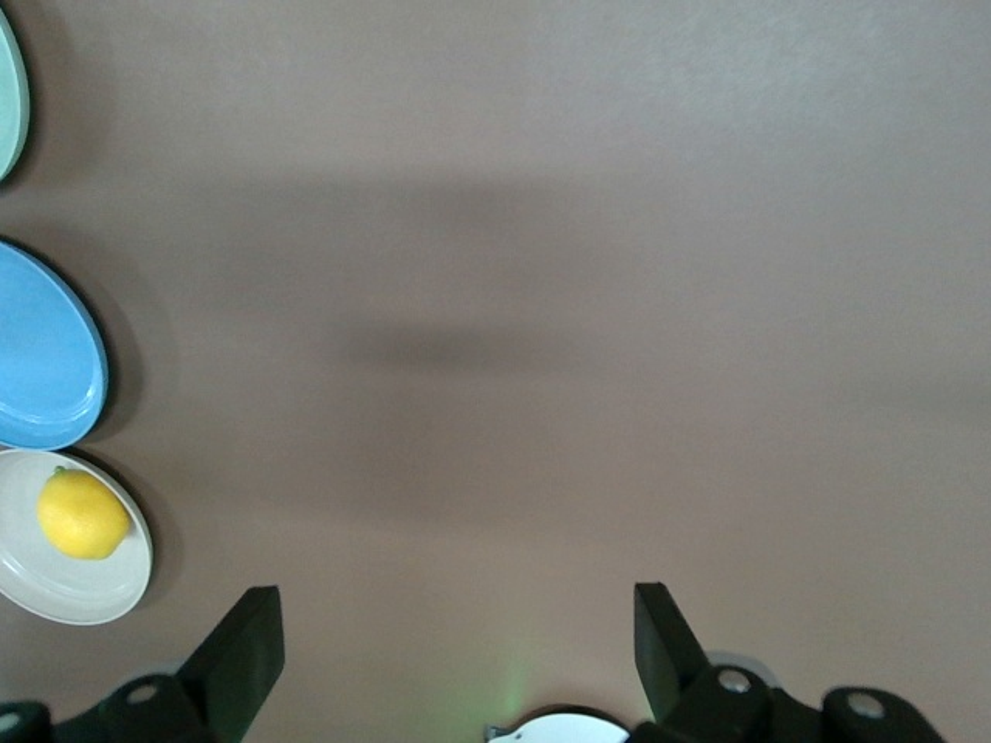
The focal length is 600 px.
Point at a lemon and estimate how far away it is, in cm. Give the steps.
Position in the image: (84, 519)
Edge pixels: (43, 488), (118, 545)
Size in pixels = sqrt((118 - 43)**2 + (545 - 488)**2) = 94 px
Actual size ~ 8.2 cm
Depth = focal length * actual size / size in pixels = 600 * 8.2 / 94 = 52.3 cm
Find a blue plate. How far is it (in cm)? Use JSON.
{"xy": [53, 356], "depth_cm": 51.8}
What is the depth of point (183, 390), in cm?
52.0
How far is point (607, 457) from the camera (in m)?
0.472
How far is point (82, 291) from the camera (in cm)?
49.9
